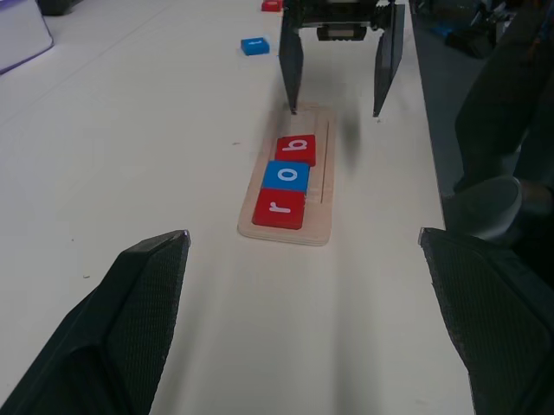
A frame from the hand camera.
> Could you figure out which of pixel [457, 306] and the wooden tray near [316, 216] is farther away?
wooden tray near [316, 216]
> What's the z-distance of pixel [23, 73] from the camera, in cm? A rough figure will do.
40
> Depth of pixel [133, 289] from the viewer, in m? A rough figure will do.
0.07
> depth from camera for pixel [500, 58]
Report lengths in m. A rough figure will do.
0.85
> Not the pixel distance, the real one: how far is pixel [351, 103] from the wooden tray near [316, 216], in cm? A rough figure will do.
16
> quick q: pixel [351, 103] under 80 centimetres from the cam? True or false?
True
